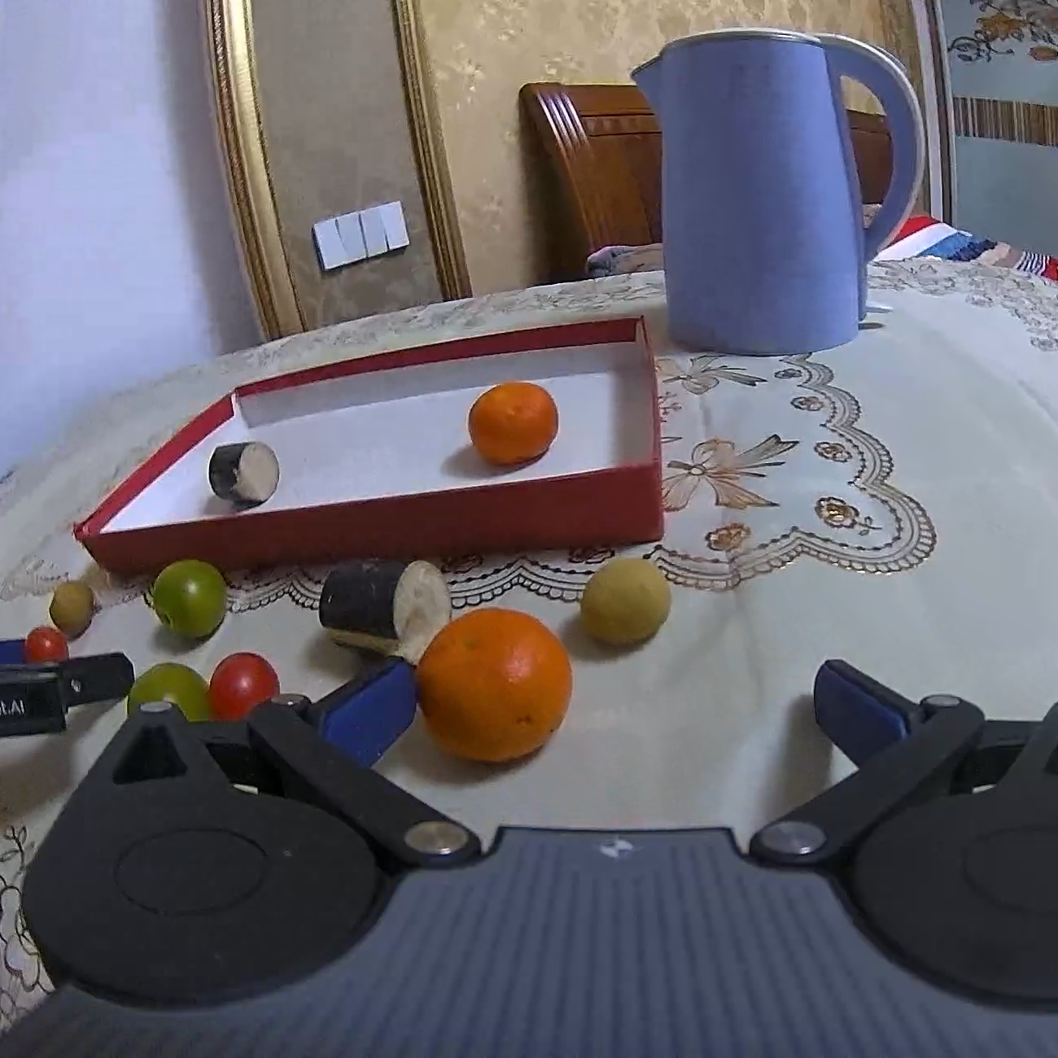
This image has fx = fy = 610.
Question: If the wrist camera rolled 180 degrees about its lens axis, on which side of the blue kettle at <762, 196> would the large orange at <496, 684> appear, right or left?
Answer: Right.

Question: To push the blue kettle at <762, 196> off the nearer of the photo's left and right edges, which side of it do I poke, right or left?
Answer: Left.

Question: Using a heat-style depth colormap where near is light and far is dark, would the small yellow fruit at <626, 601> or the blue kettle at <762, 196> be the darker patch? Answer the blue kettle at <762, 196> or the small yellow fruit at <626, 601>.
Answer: The blue kettle.

